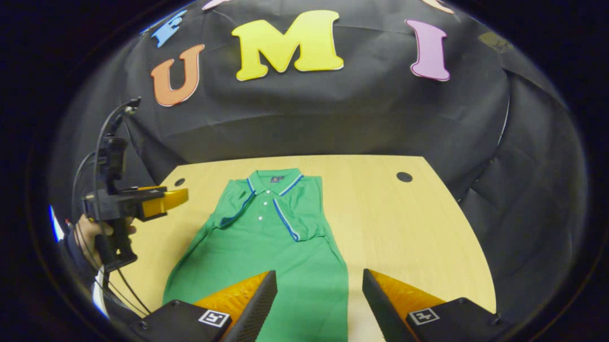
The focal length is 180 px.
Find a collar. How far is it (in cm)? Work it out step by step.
Pixel: (262, 183)
Endpoints: (248, 184), (298, 181)
Apparent span = √((298 − 248)² + (184 − 181)²) = 50 px
True span ≈ 15.8 cm
Distance = focal length × true span ÷ apparent span = 180 × 15.8 ÷ 50 = 56.9 cm
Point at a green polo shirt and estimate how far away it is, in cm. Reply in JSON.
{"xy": [264, 232], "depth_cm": 39.2}
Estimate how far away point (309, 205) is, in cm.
46.0
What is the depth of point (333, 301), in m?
0.26
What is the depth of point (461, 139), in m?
0.55
